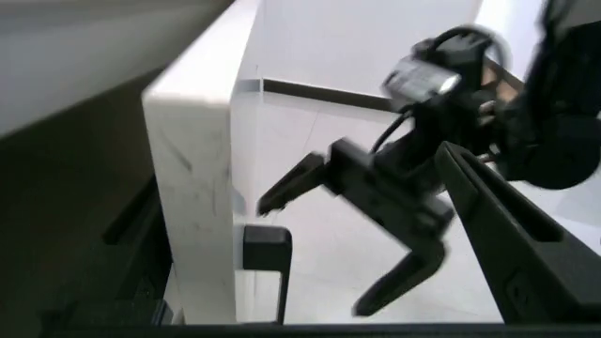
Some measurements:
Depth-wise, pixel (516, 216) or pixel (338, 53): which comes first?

Pixel (516, 216).

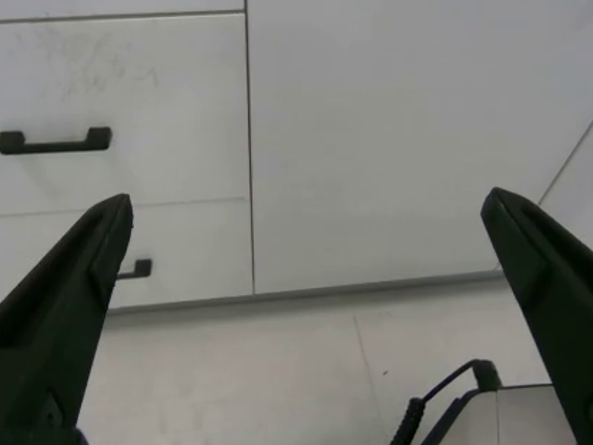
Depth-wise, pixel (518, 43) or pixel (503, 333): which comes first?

Pixel (518, 43).

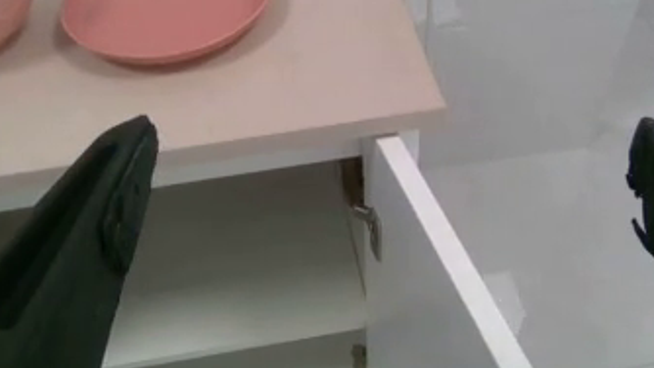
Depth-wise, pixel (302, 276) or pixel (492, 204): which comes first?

Pixel (302, 276).

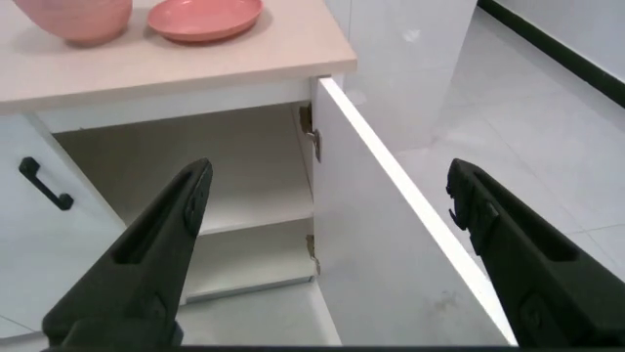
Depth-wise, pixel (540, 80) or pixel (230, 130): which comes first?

Pixel (230, 130).

